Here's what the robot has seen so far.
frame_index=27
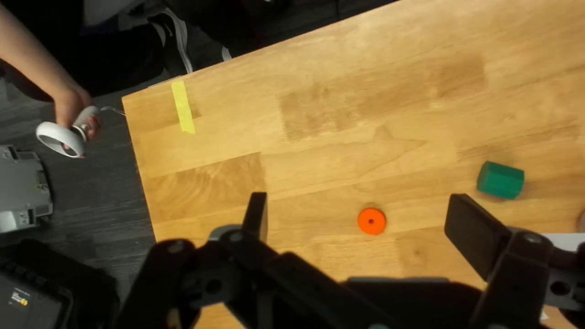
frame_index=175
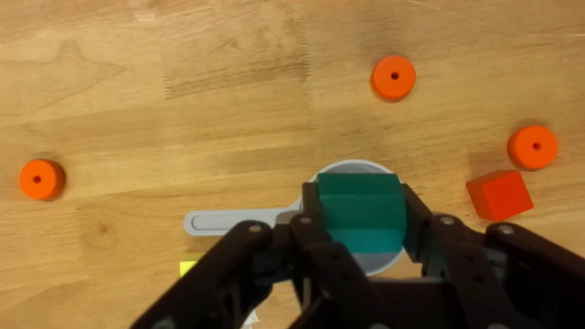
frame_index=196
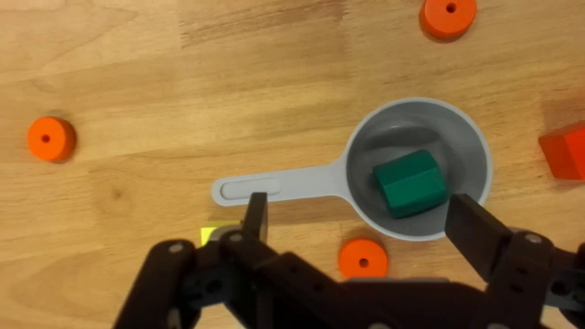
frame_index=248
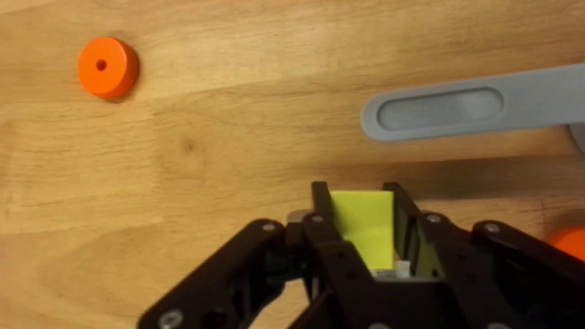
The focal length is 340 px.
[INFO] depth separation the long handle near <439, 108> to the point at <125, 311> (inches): 3.5
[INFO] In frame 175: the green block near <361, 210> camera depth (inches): 6.0
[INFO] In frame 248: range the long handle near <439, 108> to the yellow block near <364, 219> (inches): 2.3
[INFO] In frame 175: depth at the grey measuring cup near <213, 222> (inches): 9.9
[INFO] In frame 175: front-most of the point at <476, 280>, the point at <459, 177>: point at <476, 280>
